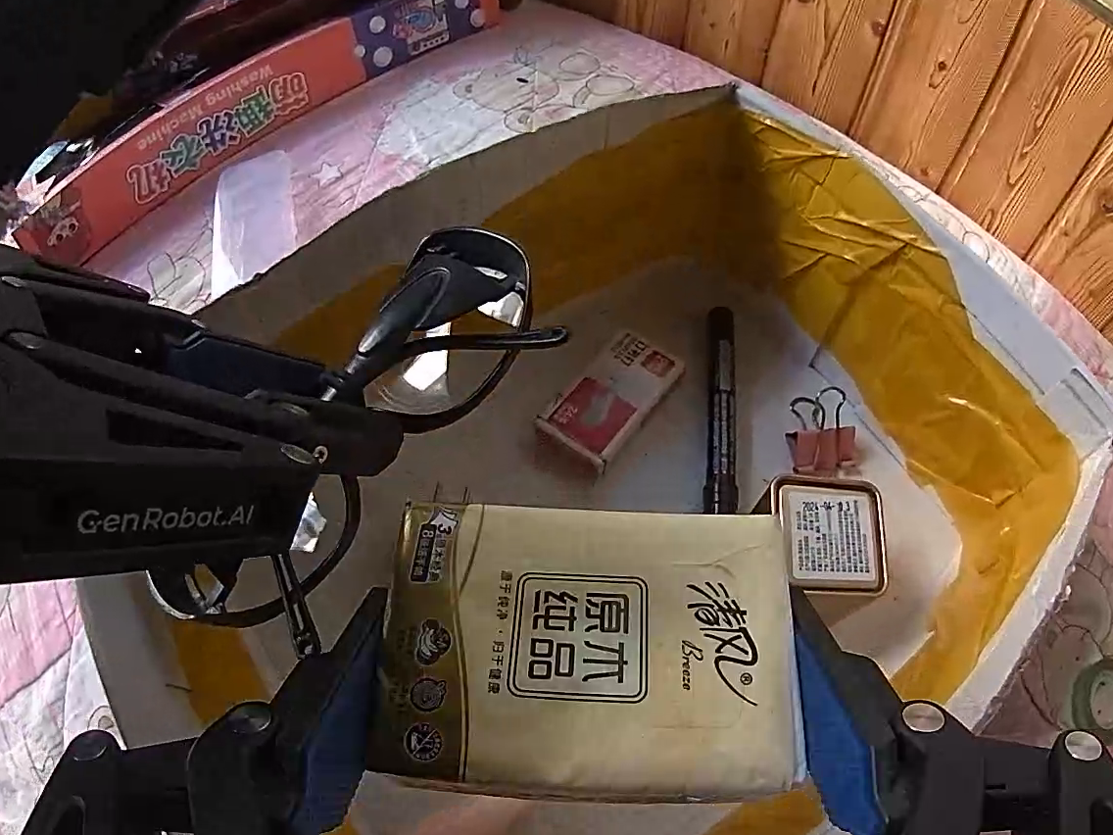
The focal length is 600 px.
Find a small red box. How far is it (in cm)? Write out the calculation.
Location: (611, 402)
Opposite edges: (583, 373), (643, 423)
Apparent size = sqrt((643 - 583)^2 + (423 - 373)^2) = 78 px
Physical size: about 3.4 cm
Distance from the camera = focal length * physical size / apparent size = 600 * 3.4 / 78 = 26.2 cm
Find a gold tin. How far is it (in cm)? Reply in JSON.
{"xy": [832, 539], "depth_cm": 20.0}
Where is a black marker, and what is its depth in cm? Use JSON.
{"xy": [719, 412], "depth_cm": 26.0}
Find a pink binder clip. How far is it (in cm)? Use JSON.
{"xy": [827, 441], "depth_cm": 26.1}
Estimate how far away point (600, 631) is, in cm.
9.8
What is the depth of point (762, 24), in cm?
40.6
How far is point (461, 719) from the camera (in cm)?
9.0
